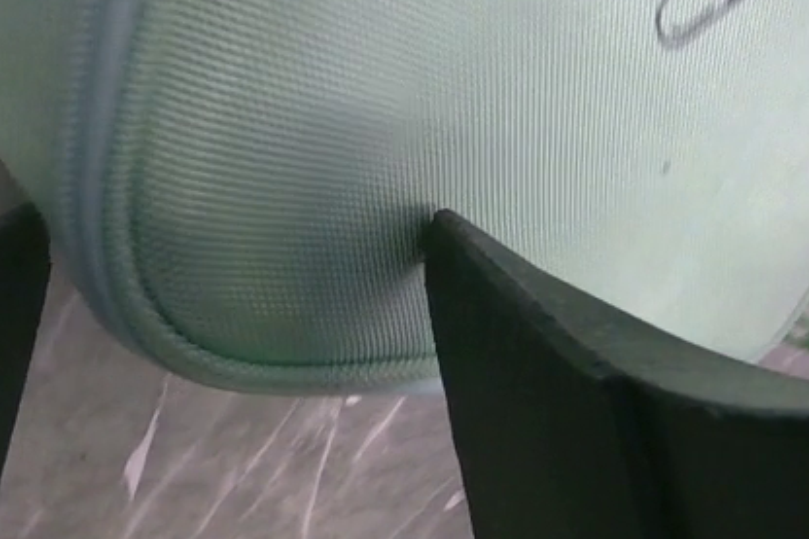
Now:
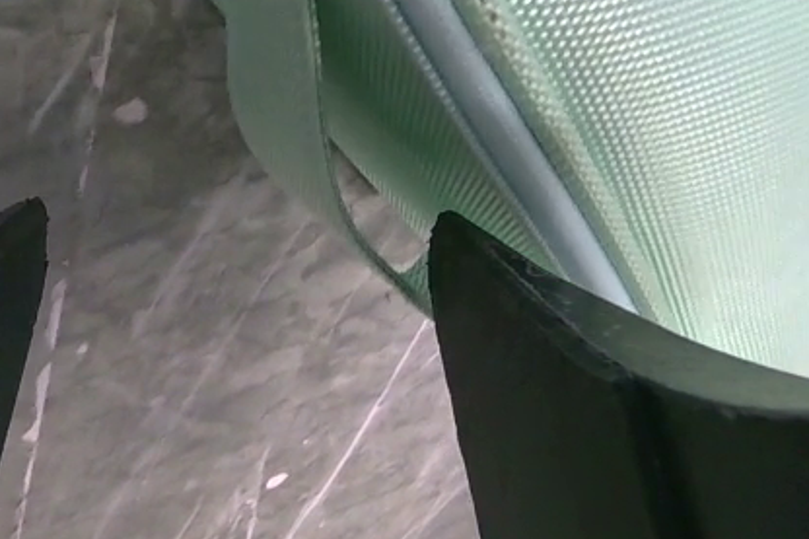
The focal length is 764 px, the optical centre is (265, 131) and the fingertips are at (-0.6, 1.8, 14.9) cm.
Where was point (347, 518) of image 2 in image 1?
[405, 449]
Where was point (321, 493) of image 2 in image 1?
[388, 418]
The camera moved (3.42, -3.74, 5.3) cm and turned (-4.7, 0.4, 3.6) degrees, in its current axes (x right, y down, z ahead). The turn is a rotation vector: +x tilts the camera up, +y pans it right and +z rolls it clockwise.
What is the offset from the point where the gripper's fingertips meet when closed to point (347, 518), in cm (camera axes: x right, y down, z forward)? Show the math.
Same point in image 1: (405, 449)
Lens distortion: small
Corrected for the turn = (405, 449) rotated by (4.7, -0.4, -3.6) degrees = (413, 369)
Parallax in y = 369 - 518 = -149 px
Pixels from centre = 369 - 131 = 238 px
Depth = (focal length · move down - pixels from centre · move ahead) / parallax = (764 · (-3.74) - 238 · 5.3) / (-149) = (-2857.36 - 1261.4) / (-149) = -4118.76 / (-149) = 27.6 cm
Right of the camera ≈ 3.0 cm
Down from the camera ≈ 14.1 cm
From the fingertips = (right, down, depth) - fingertips = (3.0, 14.1, 27.6) - (-0.6, 1.8, 14.9) = (3.6, 12.3, 12.7) cm
Between the fingers? no
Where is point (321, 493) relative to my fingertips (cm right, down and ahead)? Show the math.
Same point in image 1: (388, 418)
Lens distortion: small
Corrected for the turn = (388, 418) rotated by (4.7, -0.4, -3.6) degrees = (395, 340)
Parallax in y = 340 - 493 = -153 px
Pixels from centre = 340 - 131 = 209 px
Depth = (focal length · move down - pixels from centre · move ahead) / parallax = (764 · (-3.74) - 209 · 5.3) / (-153) = (-2857.36 - 1107.7) / (-153) = -3965.06 / (-153) = 25.9 cm
Right of the camera = (x - centre x) · depth / focal length = (321 - 265) · 25.9 / 764 = 1.9 cm
Down from the camera = (y - centre y) · depth / focal length = (493 - 131) · 25.9 / 764 = 12.3 cm
From the fingertips = (right, down, depth) - fingertips = (1.9, 12.3, 25.9) - (-0.6, 1.8, 14.9) = (2.5, 10.5, 11.0) cm
Between the fingers? no
